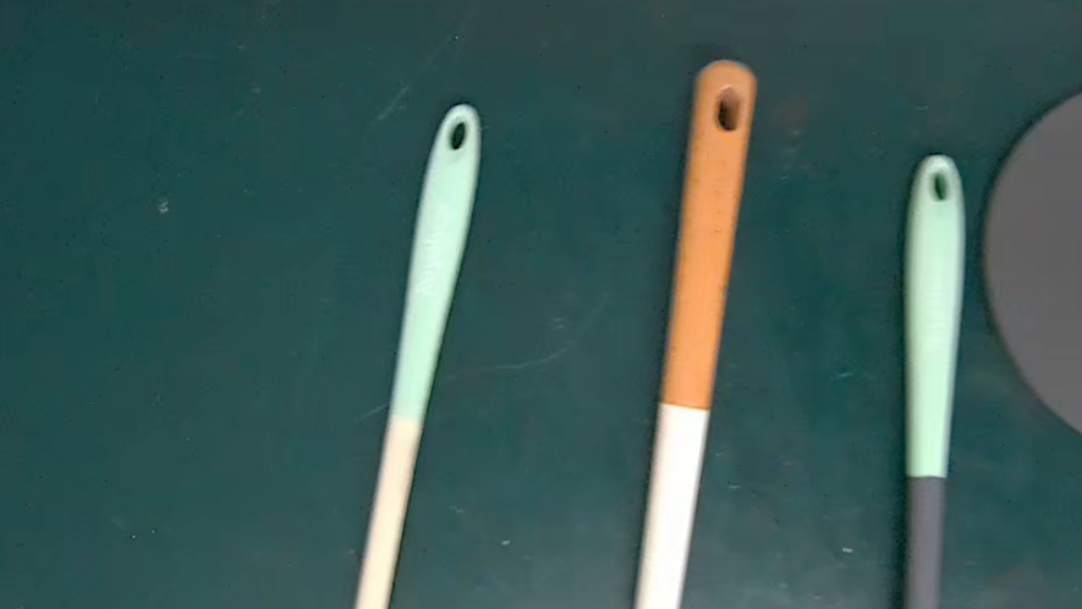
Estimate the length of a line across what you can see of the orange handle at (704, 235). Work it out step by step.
Actual size ≈ 12.2 cm
Opposite edges: (680, 405), (729, 61)
Apparent size = √((729 - 680)² + (405 - 61)²) = 347 px
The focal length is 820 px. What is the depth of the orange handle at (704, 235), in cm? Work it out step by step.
Distance from the camera = focal length · actual size / apparent size = 820 · 12.2 / 347 = 28.8 cm
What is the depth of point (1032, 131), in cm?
32.1
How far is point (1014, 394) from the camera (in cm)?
31.1
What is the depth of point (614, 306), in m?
0.316
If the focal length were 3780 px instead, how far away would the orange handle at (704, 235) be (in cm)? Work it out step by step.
Distance from the camera = focal length · actual size / apparent size = 3780 · 12.2 / 347 = 132.9 cm
